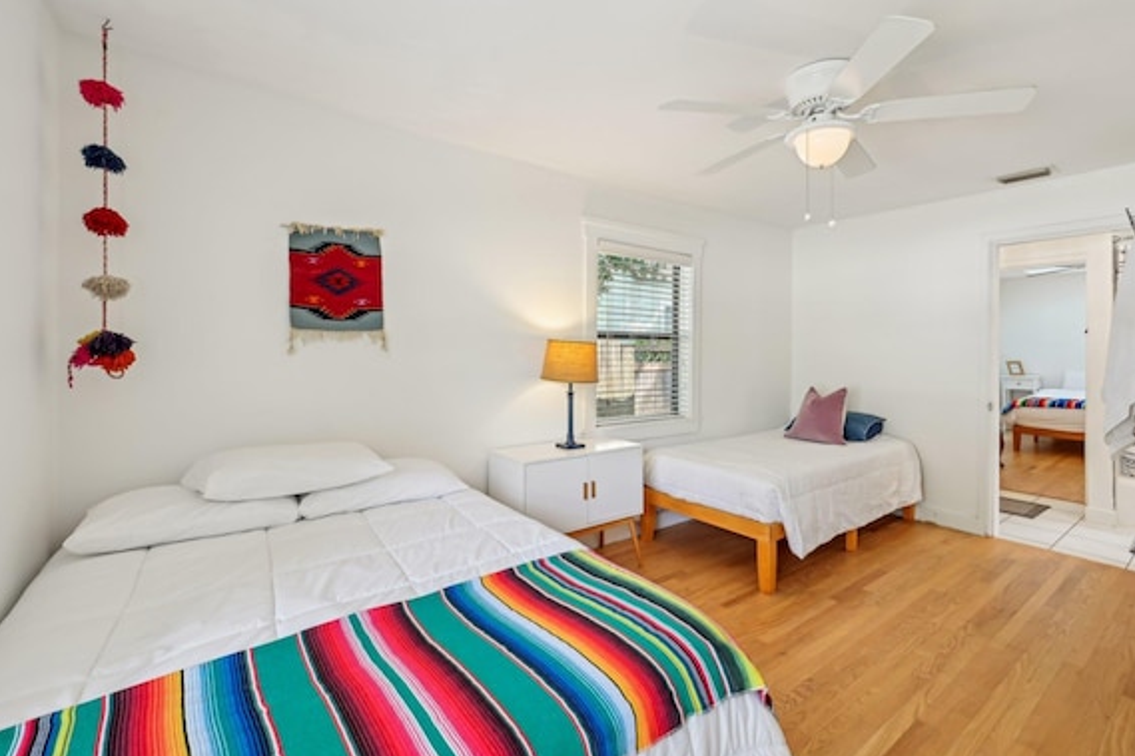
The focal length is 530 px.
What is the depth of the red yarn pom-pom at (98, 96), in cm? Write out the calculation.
Edges: (78, 91), (124, 97)
Physical span ≈ 15.8 cm
Span in pixels = √((124 - 78)² + (97 - 91)²) = 46 px
Distance = focal length · physical span / span in pixels = 530 · 15.8 / 46 = 182.0 cm
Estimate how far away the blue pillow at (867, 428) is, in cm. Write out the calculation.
Edges: (843, 426), (884, 426)
Physical span ≈ 31.0 cm
Span in pixels = 884 - 843 = 41 px
Distance = focal length · physical span / span in pixels = 530 · 31.0 / 41 = 400.7 cm
